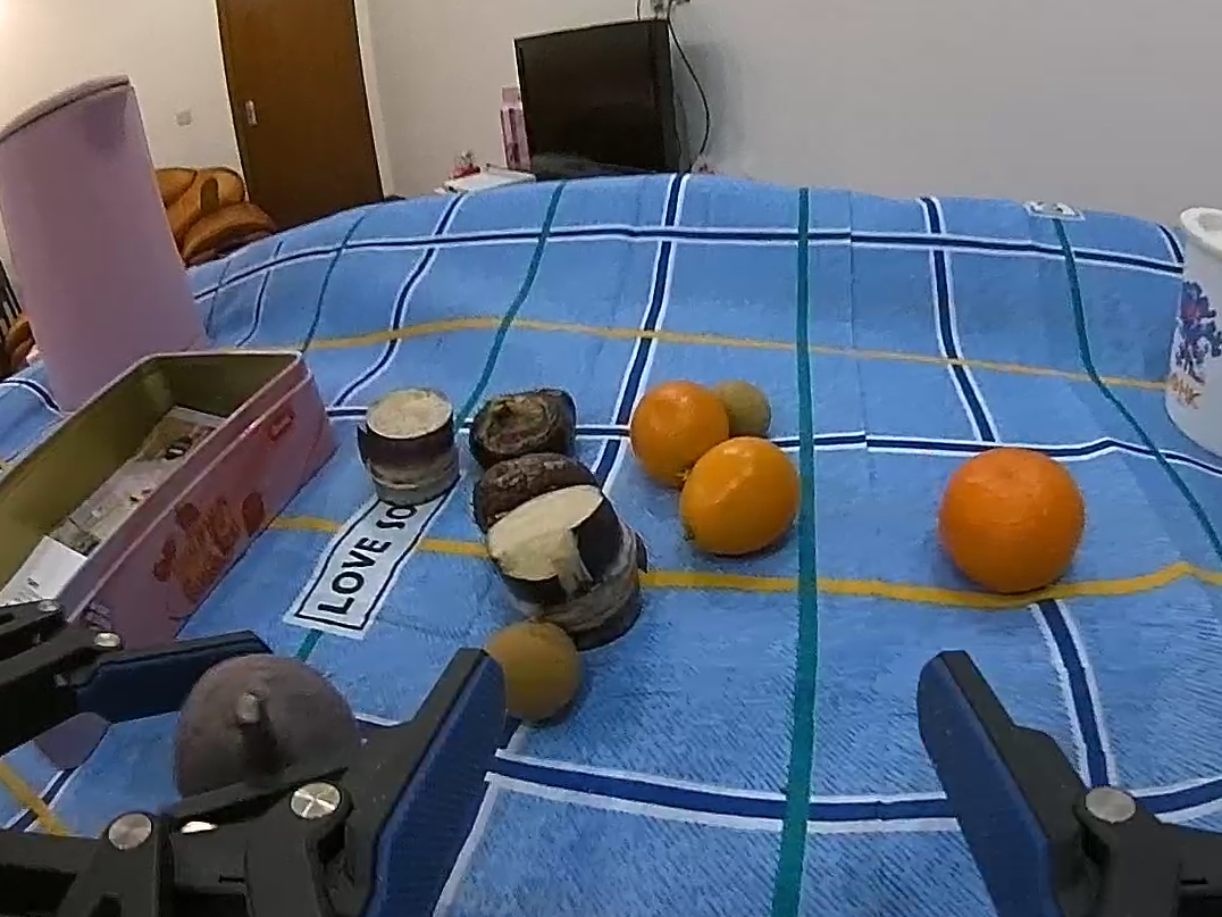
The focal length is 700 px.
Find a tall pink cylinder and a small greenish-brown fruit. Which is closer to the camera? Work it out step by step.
Tall pink cylinder: at (134, 296), depth ≈ 34.2 cm
Small greenish-brown fruit: at (538, 659), depth ≈ 17.0 cm
Depths: 17.0 < 34.2
Closer to the camera: small greenish-brown fruit
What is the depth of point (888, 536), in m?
0.229
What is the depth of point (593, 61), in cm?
171.5
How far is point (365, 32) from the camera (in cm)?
326.7
